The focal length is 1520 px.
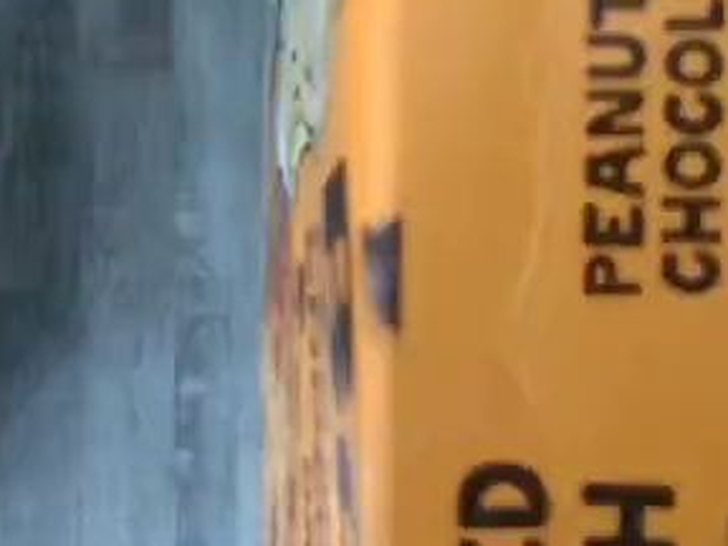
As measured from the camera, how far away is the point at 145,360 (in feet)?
3.315

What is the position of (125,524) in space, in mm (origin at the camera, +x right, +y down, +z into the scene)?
(-157, 165, 1007)

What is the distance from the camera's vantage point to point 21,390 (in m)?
0.993

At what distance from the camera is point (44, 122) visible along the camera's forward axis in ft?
3.268

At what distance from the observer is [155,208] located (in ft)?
3.322

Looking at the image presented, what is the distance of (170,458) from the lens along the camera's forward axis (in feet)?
3.326

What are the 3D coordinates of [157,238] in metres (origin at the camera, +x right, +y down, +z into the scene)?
(-0.138, -0.022, 1.013)

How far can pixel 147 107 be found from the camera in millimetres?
1011

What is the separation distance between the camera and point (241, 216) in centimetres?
102.6

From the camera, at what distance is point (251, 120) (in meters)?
1.027

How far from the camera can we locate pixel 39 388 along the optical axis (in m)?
0.995
